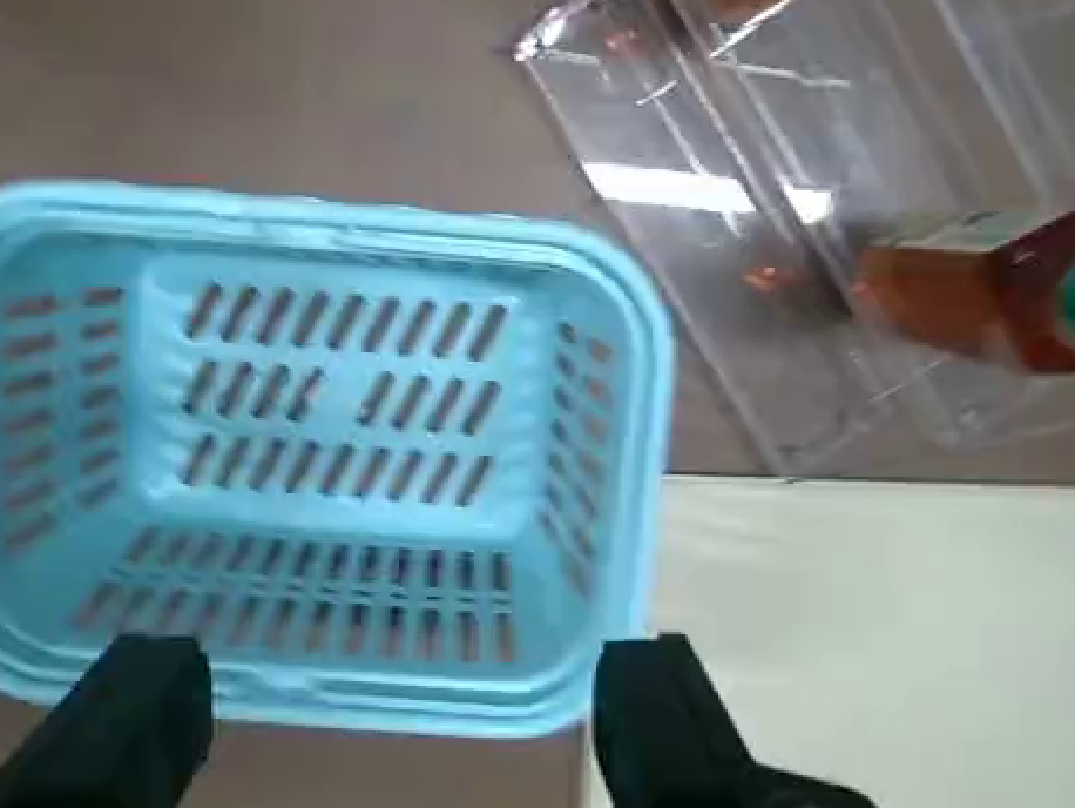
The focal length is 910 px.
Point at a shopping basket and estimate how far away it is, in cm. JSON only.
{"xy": [294, 454], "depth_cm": 57.5}
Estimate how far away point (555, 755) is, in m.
0.613
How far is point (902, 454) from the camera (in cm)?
57.8
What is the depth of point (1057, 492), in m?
0.580
